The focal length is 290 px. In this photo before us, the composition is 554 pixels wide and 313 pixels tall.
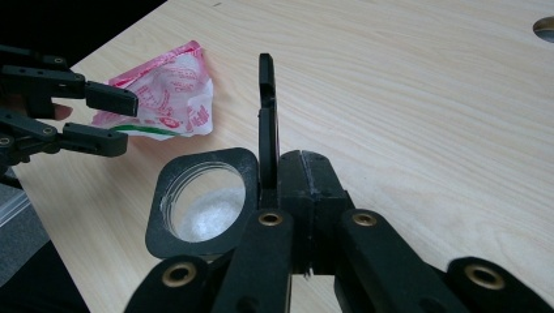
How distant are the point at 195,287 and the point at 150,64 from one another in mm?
410

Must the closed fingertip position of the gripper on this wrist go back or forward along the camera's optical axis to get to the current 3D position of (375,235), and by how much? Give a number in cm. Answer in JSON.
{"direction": "back", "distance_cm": 4.7}

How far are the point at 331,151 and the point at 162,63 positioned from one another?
0.264 metres

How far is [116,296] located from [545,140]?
39.7 centimetres

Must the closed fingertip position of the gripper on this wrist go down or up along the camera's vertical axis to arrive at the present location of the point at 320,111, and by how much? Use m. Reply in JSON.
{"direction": "up", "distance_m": 0.055}

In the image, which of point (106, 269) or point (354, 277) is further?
point (106, 269)

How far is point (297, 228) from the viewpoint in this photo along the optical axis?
8.1cm

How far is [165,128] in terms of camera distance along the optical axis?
297 millimetres

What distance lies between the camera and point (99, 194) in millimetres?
308

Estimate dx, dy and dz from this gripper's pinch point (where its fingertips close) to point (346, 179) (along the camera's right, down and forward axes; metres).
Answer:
(0.056, 0.015, 0.149)

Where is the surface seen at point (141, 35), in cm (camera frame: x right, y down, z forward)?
(-22.5, -20.2, 47.2)

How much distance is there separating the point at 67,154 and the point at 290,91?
0.289 m

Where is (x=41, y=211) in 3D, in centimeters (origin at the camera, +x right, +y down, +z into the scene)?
(-26.1, 6.2, 31.2)

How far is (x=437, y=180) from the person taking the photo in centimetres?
24.5

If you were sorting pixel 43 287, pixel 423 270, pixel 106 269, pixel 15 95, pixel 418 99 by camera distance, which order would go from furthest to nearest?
pixel 43 287, pixel 418 99, pixel 106 269, pixel 15 95, pixel 423 270

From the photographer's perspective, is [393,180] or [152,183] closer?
[393,180]

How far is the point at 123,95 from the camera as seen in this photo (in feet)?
0.835

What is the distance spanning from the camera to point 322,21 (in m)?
0.395

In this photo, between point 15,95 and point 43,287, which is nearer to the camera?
point 15,95

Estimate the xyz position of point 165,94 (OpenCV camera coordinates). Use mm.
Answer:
(-129, -72, 329)

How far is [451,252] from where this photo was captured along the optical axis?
213mm

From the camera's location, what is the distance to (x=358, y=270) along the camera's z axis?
0.201ft

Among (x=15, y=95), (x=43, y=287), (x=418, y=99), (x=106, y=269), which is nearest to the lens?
(x=15, y=95)

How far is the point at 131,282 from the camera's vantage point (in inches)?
9.82

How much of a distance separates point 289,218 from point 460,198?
8.61 inches

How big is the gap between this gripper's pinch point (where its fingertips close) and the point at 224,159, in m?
0.096

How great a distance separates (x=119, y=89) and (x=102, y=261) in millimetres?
162
